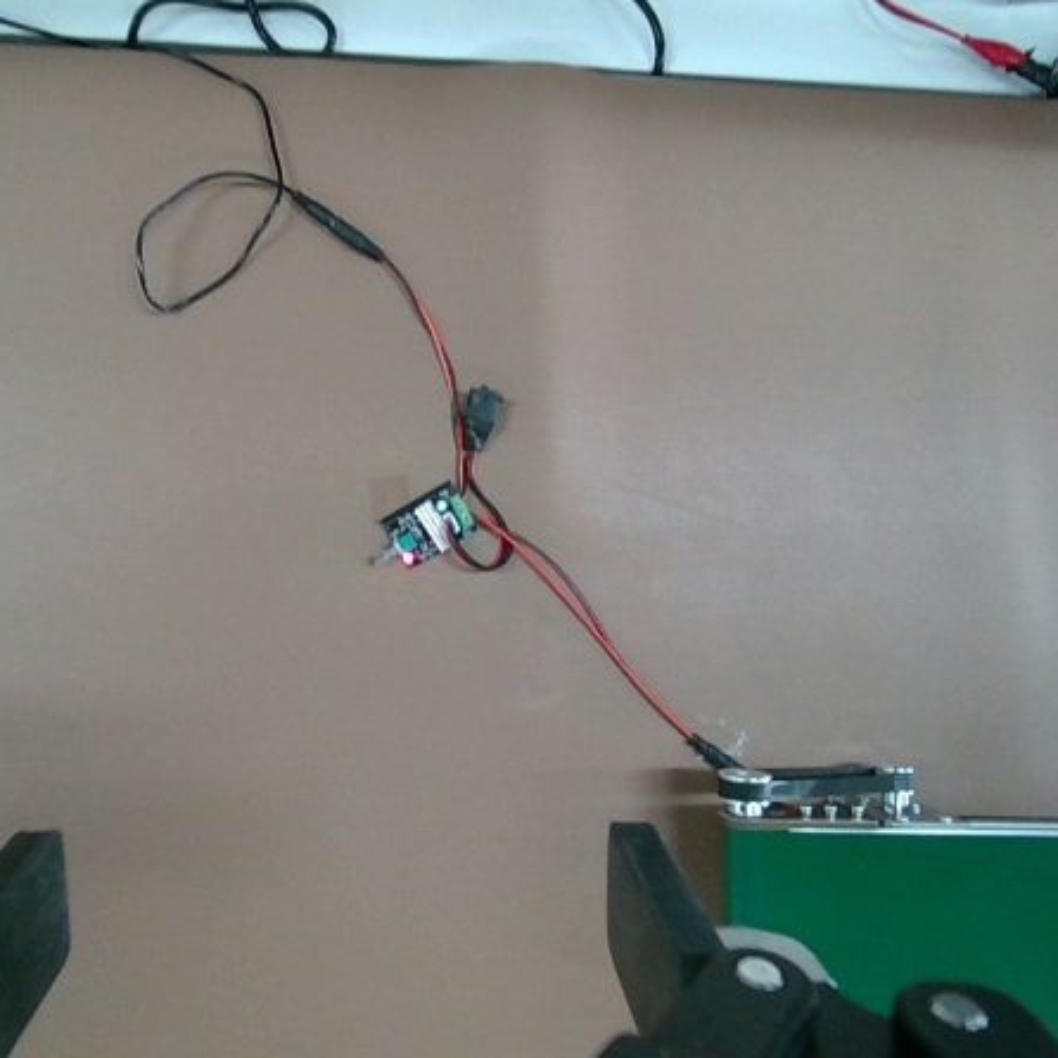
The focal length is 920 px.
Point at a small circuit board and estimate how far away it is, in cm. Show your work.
Pixel: (423, 530)
Edge pixels: (374, 556), (466, 506)
Size in pixels = √((466 - 374)² + (556 - 506)²) = 105 px
Actual size ≈ 6.4 cm
Depth = focal length · actual size / size in pixels = 920 · 6.4 / 105 = 56.1 cm
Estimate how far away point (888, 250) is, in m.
0.590
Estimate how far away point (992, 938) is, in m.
0.487
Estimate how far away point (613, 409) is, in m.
0.575
